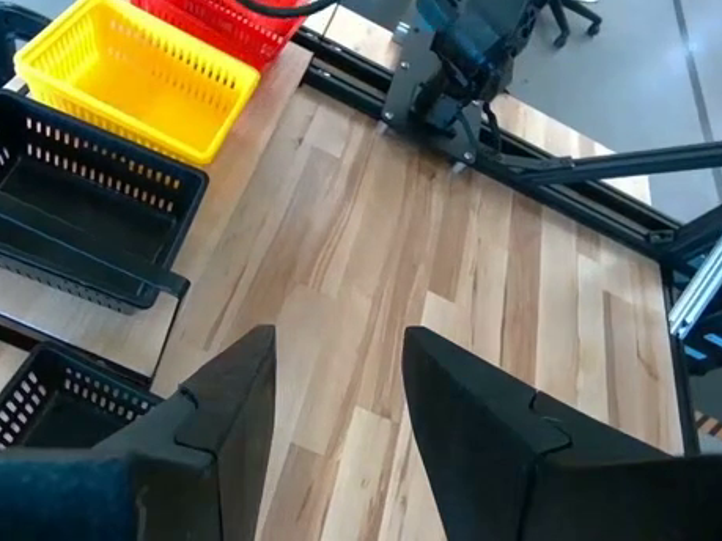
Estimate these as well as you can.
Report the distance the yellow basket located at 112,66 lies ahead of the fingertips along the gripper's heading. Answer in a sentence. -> Along the gripper's pointing direction, the yellow basket located at 112,66 lies ahead of the fingertips by 38 centimetres.
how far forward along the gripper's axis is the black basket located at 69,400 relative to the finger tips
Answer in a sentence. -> In the pointing direction, the distance still to close between the jaws and the black basket located at 69,400 is 21 centimetres.
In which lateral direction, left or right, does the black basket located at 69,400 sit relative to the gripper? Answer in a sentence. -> The lateral correction needed for the black basket located at 69,400 is to the left.
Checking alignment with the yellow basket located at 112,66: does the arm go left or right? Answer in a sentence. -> In the photo, the yellow basket located at 112,66 is found to the left of the gripper.
